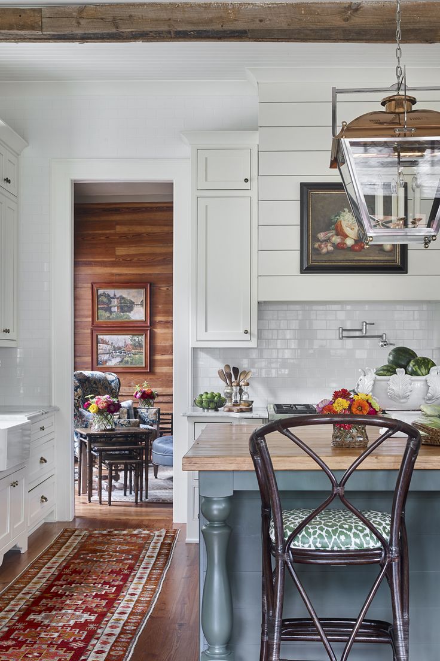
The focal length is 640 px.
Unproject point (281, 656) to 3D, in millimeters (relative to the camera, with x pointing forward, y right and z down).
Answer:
(2262, 218, 1159)

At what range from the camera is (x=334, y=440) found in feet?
7.06

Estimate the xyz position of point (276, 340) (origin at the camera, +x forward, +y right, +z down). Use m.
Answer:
(4.83, 0.43, 0.07)

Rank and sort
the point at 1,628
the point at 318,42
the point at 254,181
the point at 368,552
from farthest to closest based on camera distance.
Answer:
the point at 254,181, the point at 318,42, the point at 1,628, the point at 368,552

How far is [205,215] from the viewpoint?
4574 millimetres

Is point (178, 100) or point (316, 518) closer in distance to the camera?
point (316, 518)

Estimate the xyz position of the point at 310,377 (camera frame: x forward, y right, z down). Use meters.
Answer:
(4.82, 0.69, 0.36)

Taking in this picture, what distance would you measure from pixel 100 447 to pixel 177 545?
54.8 inches

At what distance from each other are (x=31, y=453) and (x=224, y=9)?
3.02 m

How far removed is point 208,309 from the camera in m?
4.59

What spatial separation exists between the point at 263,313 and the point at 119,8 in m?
2.29

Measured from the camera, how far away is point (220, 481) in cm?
205

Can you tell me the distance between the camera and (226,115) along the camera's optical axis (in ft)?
16.1

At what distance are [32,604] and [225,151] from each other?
315 cm

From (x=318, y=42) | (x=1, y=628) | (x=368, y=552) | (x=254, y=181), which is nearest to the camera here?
(x=368, y=552)

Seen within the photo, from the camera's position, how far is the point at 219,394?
449 cm

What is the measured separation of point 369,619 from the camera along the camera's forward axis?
2.04 m

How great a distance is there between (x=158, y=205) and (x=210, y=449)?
608cm

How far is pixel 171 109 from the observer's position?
4.92 meters

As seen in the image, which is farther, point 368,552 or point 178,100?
point 178,100

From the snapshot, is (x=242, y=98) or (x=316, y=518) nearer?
(x=316, y=518)

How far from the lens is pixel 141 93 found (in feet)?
16.0

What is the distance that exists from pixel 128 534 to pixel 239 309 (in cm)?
177
